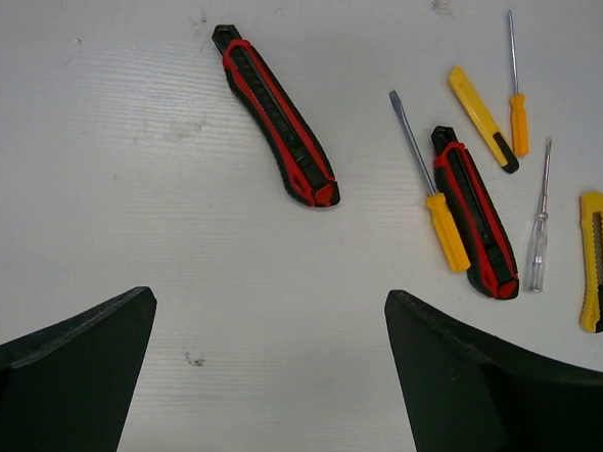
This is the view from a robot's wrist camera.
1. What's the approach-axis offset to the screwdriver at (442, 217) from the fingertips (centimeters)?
14.9 centimeters.
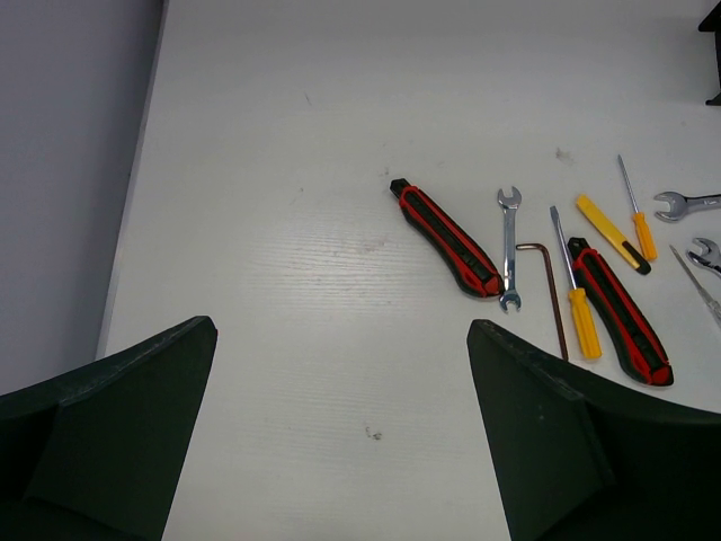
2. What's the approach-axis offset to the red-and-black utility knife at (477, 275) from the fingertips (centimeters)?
19.3 centimeters.
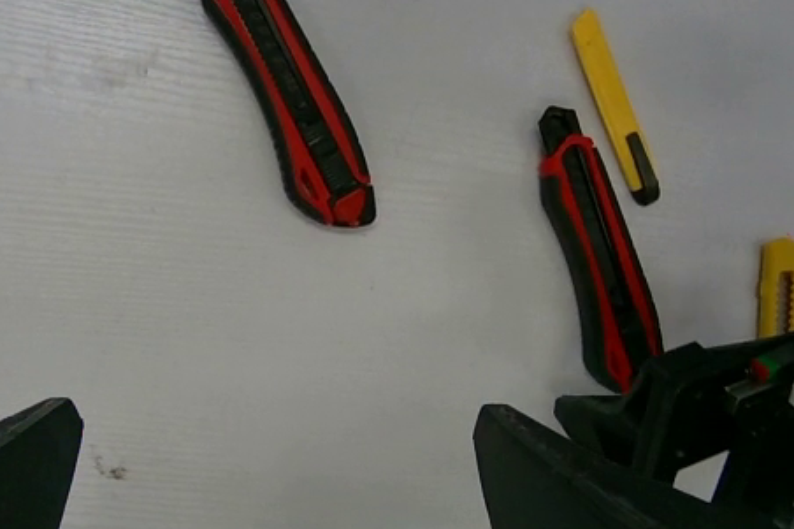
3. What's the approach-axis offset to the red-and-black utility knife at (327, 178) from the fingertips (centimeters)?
17.3 centimeters.
